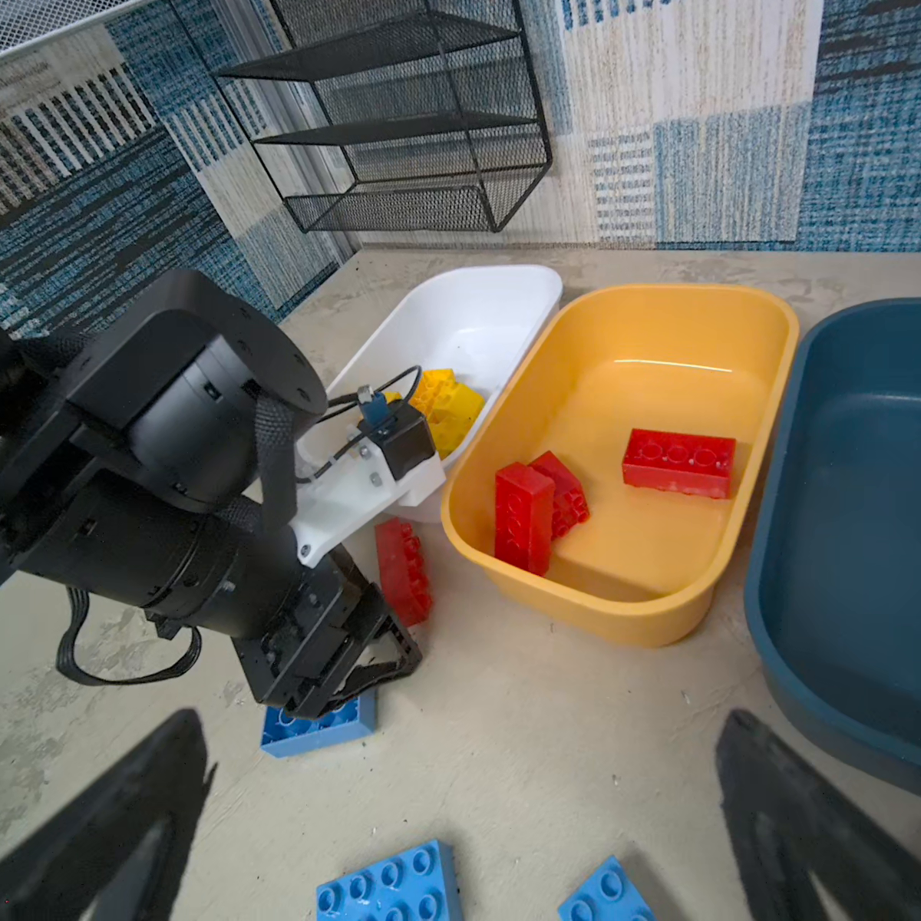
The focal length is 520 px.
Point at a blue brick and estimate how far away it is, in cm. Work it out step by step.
Location: (289, 737)
Edges: (262, 734), (376, 713)
Apparent span = sqrt((376 - 262)^2 + (734 - 713)^2) = 116 px
True span ≈ 7.0 cm
Distance from the camera = focal length * true span / apparent span = 520 * 7.0 / 116 = 31.4 cm
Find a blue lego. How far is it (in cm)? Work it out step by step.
Location: (407, 887)
Edges: (336, 880), (454, 880)
Apparent span = 454 - 336 = 118 px
True span ≈ 5.8 cm
Distance from the camera = focal length * true span / apparent span = 520 * 5.8 / 118 = 25.6 cm
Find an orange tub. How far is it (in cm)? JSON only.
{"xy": [652, 356], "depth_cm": 42.0}
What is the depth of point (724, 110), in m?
0.45
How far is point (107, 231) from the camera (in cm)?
61.7
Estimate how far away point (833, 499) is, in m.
0.30
